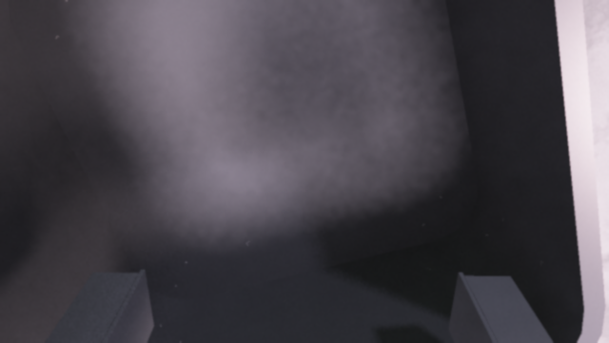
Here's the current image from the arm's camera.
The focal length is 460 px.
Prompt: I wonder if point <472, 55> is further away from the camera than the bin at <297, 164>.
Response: No.

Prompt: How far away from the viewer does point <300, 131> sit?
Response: 7.4 inches.

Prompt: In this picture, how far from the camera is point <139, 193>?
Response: 7.9 inches.

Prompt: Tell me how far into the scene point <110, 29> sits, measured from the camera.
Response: 6.9 inches.

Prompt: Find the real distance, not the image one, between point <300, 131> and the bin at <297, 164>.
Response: 0.6 inches.

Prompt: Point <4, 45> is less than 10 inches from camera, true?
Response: Yes.

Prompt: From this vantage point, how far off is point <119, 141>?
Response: 7.5 inches.

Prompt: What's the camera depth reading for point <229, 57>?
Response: 7.0 inches.

